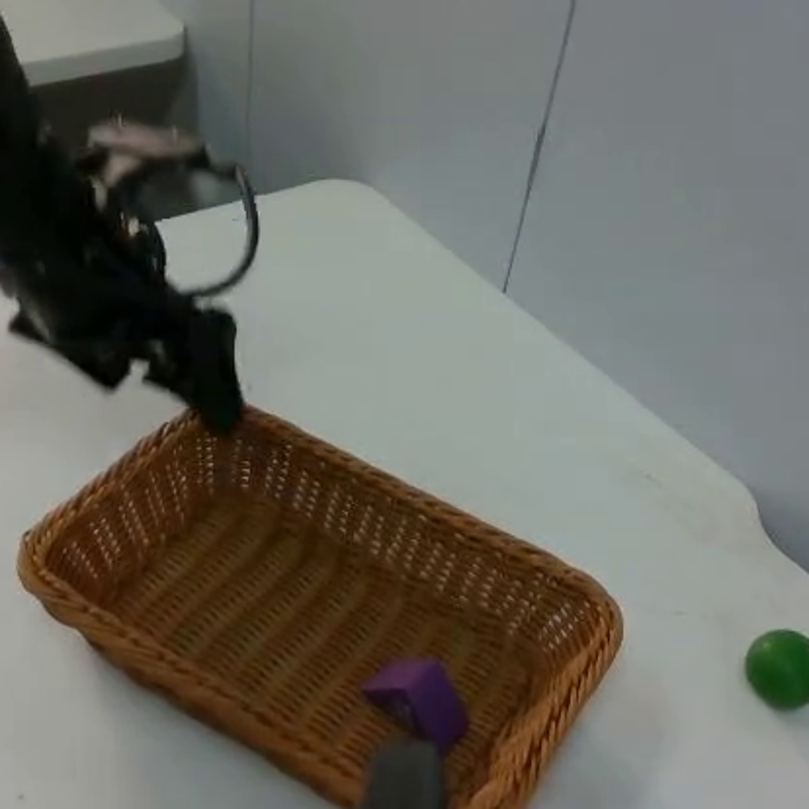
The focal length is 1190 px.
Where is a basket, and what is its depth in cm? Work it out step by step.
Position in the image: (251, 571)
Opposite edges: (77, 495), (561, 738)
Size in the image = sqrt((561 - 77)^2 + (738 - 495)^2) = 542 px
True size: about 29.9 cm
Distance = focal length * true size / size in the image = 1190 * 29.9 / 542 = 65.6 cm
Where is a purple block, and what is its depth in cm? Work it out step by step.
Position in the image: (411, 692)
Opposite edges: (386, 668), (466, 728)
Size in the image = sqrt((466 - 386)^2 + (728 - 668)^2) = 100 px
True size: about 5.4 cm
Distance = focal length * true size / size in the image = 1190 * 5.4 / 100 = 64.3 cm
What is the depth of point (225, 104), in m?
1.28
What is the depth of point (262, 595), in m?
0.71
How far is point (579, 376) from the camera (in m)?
0.93
